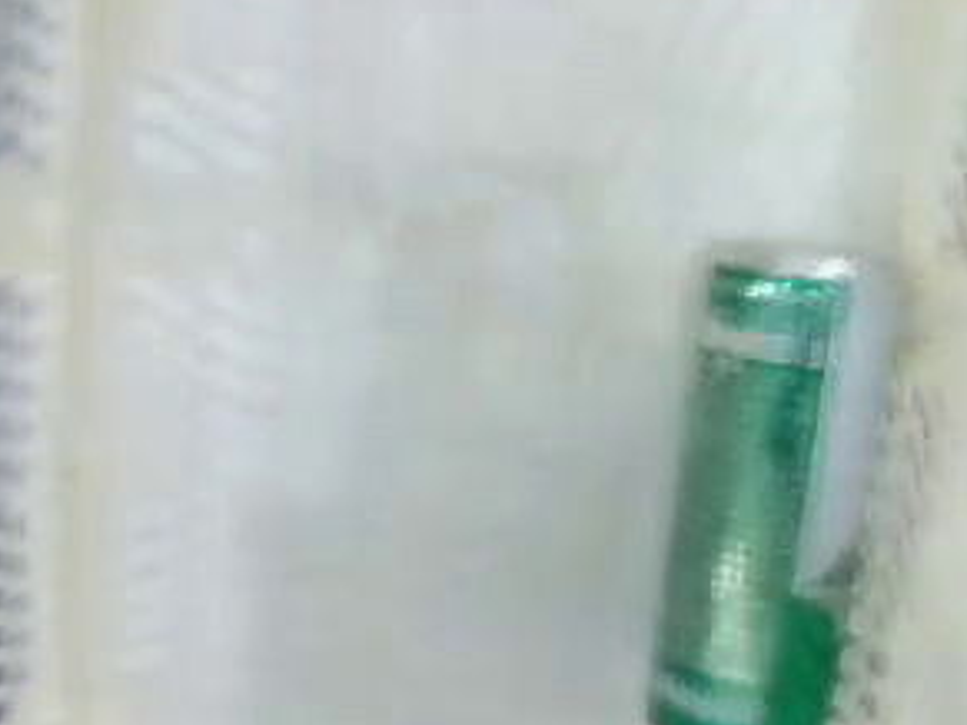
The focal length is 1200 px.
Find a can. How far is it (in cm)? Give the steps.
Location: (795, 337)
Opposite edges: (675, 489), (863, 514)
Span in the image = sqrt((863 - 675)^2 + (514 - 489)^2) = 190 px
True span ≈ 4.9 cm
Distance = focal length * true span / span in the image = 1200 * 4.9 / 190 = 30.9 cm
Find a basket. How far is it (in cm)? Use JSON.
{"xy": [217, 51], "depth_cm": 30.8}
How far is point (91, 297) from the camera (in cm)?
32.1
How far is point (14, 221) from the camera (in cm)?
27.7
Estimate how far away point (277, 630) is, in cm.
34.5
